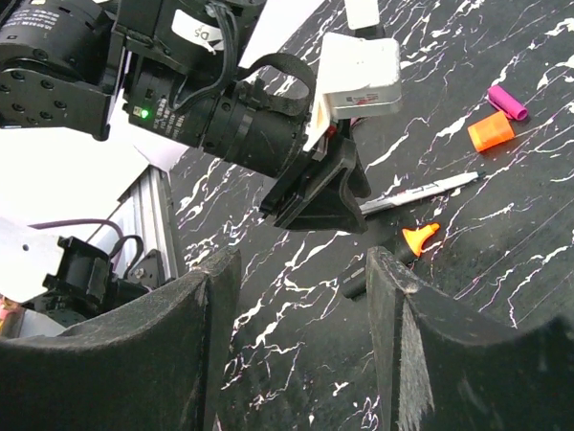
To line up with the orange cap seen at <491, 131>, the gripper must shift right.
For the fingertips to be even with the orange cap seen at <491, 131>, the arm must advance 17.7 cm.
